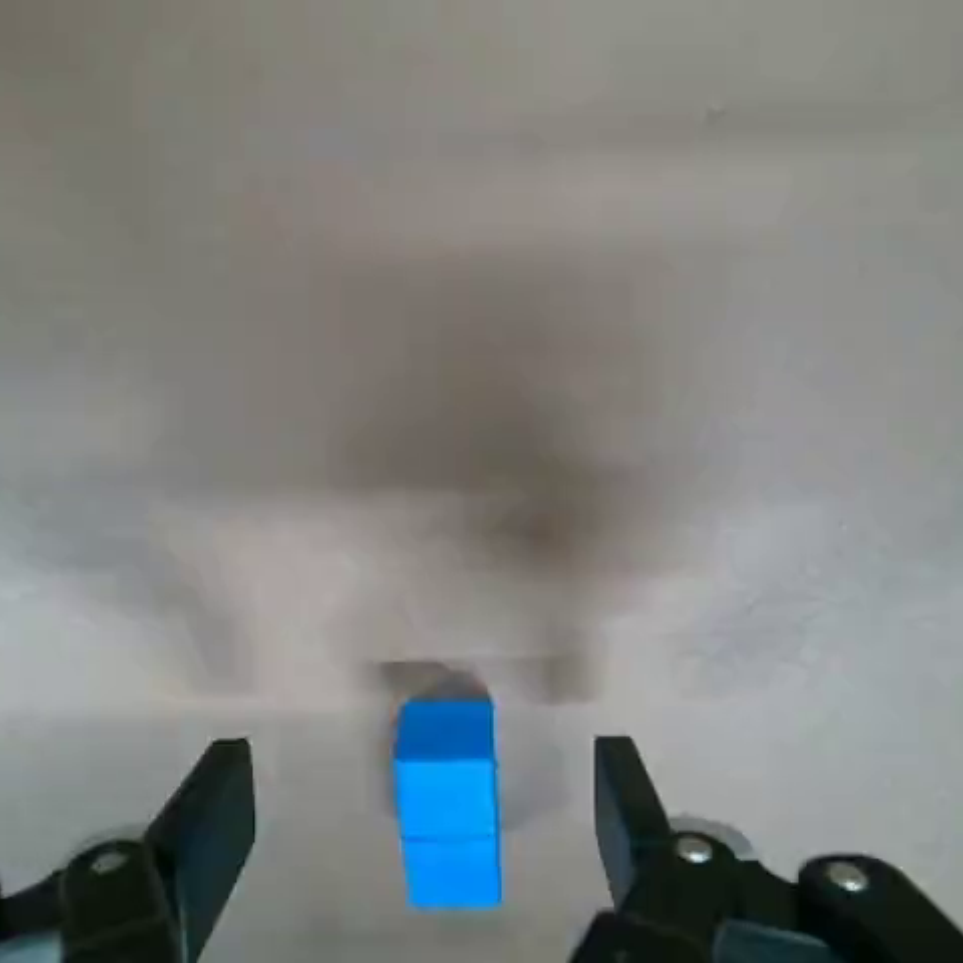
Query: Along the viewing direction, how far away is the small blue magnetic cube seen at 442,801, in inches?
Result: Maybe 5.8 in.
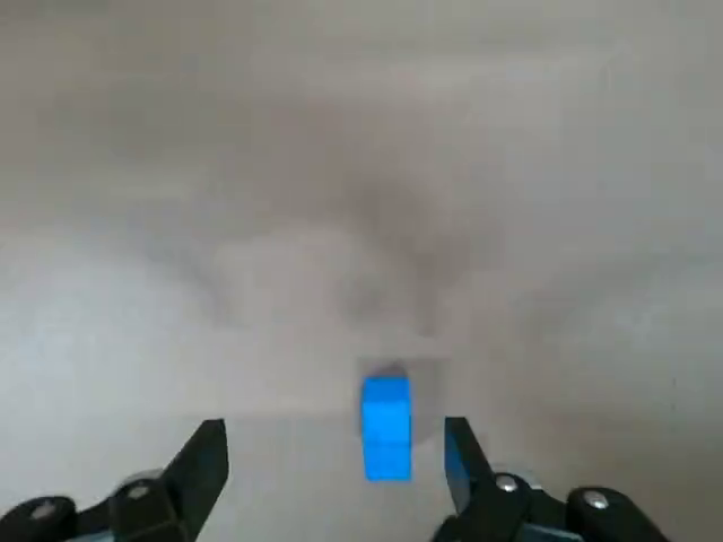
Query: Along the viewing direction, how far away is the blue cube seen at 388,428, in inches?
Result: Maybe 6.7 in.
